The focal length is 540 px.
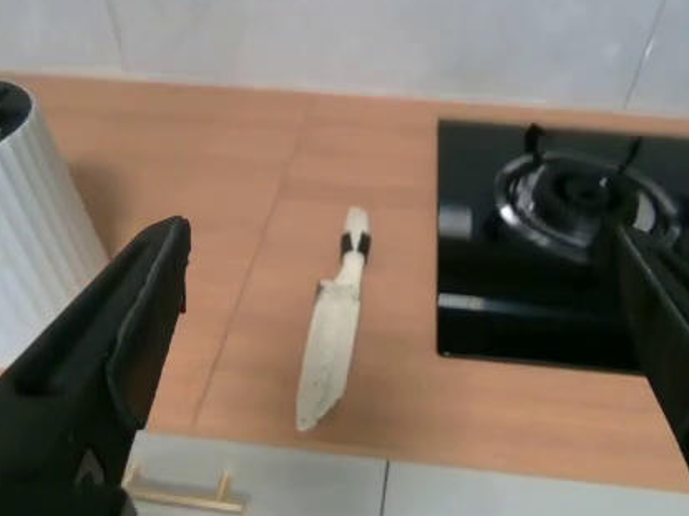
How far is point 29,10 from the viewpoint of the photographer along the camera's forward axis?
81.6cm

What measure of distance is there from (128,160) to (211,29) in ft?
0.808

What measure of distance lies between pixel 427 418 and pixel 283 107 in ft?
1.729

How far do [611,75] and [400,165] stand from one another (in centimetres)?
35.0

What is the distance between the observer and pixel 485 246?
0.566 metres

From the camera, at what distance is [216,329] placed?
1.619 ft

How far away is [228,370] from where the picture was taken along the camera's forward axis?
1.513ft

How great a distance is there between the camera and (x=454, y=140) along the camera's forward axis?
71.3cm

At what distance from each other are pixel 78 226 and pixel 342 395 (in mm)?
269

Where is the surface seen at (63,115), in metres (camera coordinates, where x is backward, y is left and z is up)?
(-0.782, 0.405, 0.206)

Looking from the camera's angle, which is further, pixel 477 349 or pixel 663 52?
pixel 663 52

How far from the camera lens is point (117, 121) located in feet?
2.518

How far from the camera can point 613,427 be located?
0.420m

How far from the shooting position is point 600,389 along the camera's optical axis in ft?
1.450

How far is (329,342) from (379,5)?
501 millimetres

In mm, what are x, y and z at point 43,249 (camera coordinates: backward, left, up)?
(-434, 239, 7)

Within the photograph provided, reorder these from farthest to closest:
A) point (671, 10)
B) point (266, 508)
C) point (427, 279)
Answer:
point (671, 10) > point (427, 279) > point (266, 508)

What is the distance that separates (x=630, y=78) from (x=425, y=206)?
393mm

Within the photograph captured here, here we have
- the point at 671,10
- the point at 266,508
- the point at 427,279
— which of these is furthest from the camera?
the point at 671,10

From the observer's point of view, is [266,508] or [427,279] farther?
[427,279]

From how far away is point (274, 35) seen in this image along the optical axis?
0.783 meters

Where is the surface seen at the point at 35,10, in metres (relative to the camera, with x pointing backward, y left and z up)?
(-0.815, 0.467, 0.375)

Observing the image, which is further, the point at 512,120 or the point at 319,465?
the point at 512,120
